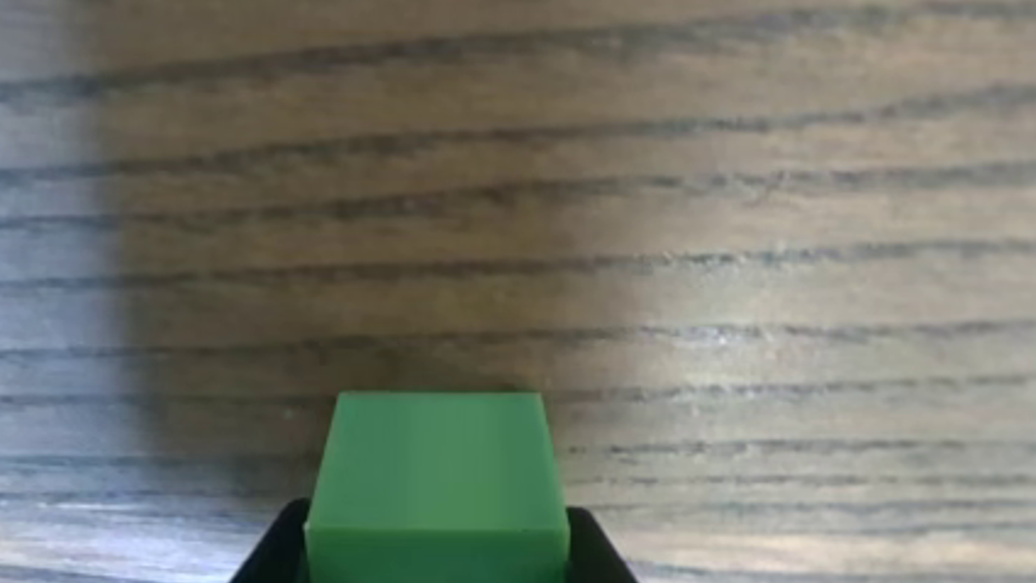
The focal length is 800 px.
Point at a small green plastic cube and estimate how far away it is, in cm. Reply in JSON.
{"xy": [439, 508], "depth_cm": 8.2}
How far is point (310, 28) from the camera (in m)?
0.088
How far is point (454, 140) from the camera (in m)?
0.092
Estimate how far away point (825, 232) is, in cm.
9.7
